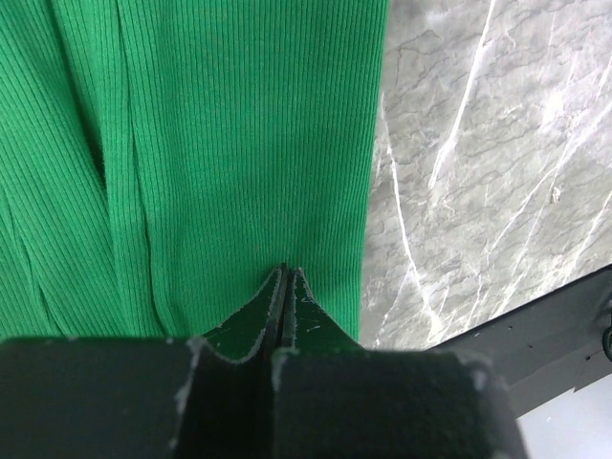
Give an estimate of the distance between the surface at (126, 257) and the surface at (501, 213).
0.172 meters
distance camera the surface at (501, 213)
0.187 meters
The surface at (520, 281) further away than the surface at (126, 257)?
yes
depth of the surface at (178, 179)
0.125 meters
